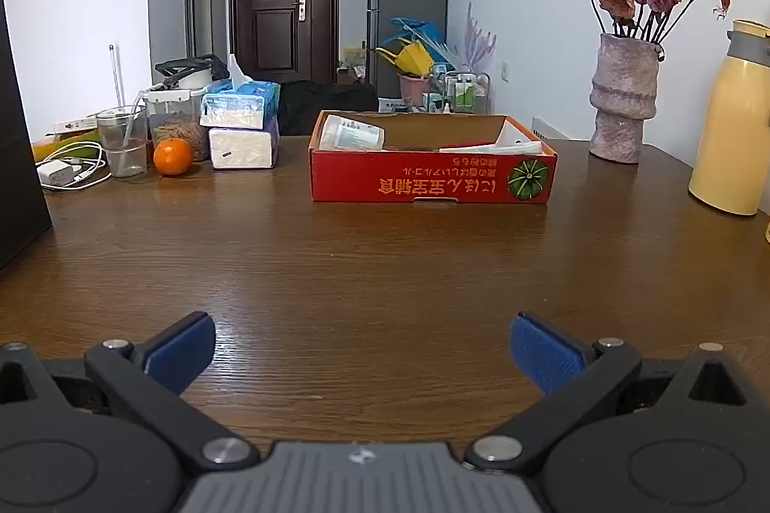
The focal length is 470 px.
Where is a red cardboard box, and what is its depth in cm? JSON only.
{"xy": [432, 178], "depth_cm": 58.6}
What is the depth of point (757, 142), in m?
0.528
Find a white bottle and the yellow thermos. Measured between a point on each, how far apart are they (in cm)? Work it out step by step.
White bottle: at (353, 132), depth ≈ 61.7 cm
Yellow thermos: at (738, 120), depth ≈ 53.9 cm
Gap in the image plane ≈ 59.7 cm
Depth gap = 61.7 − 53.9 = 7.8 cm
Distance = √(gap in the image plane² + depth gap²) = √(59.7² + 7.8²) = 60.2 cm
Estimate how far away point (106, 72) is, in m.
2.592
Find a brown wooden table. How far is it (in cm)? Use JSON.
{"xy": [367, 259], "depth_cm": 47.2}
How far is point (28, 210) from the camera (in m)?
0.466
